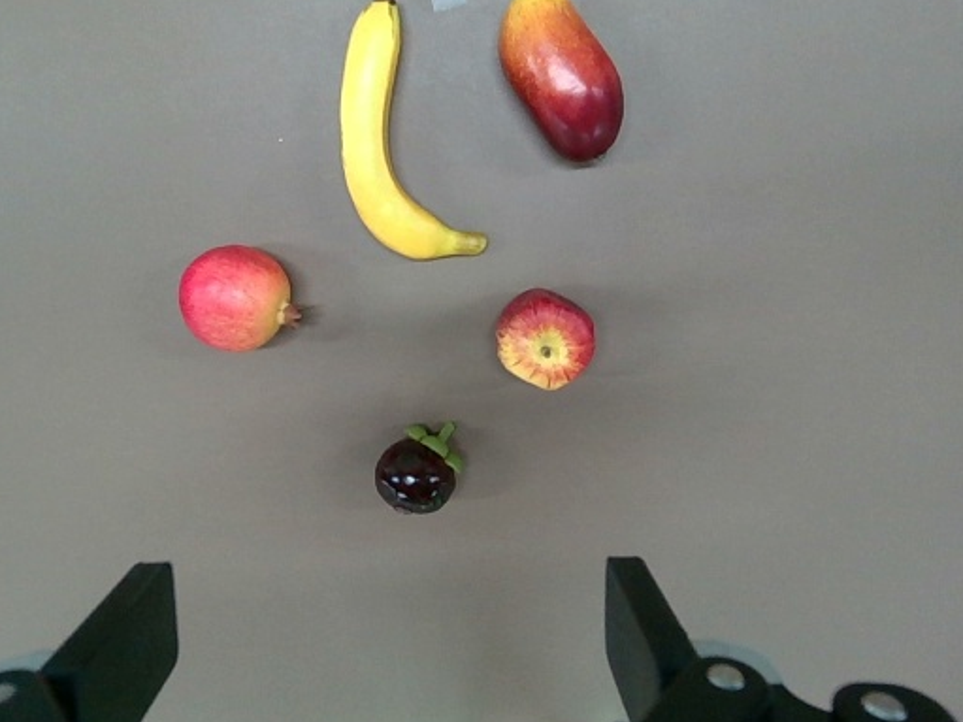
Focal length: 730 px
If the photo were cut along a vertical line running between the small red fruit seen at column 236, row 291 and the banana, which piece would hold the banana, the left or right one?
right
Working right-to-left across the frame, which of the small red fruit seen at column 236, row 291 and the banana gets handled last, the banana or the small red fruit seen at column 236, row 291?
the small red fruit
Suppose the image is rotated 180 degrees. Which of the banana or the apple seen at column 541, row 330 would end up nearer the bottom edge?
the banana
